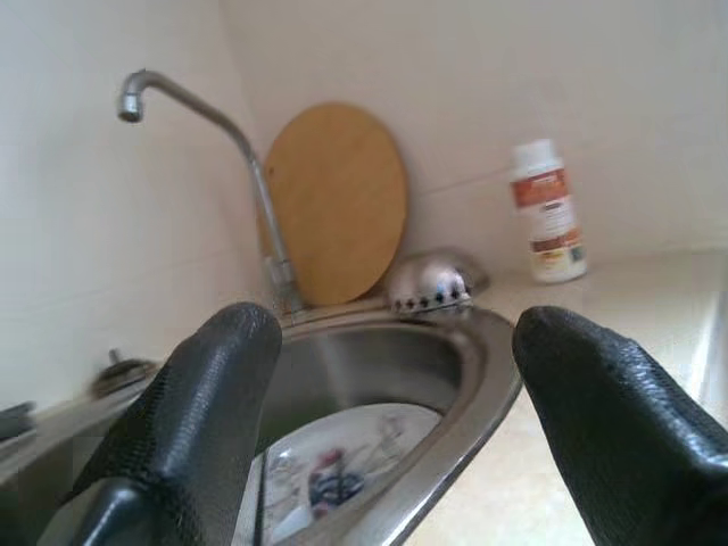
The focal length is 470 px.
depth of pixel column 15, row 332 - 19.6 in.
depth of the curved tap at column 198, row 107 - 22.4 in.
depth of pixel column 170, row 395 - 2.5 in.
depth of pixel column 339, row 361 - 21.3 in.
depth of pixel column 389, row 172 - 23.7 in.
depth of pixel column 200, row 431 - 2.5 in.
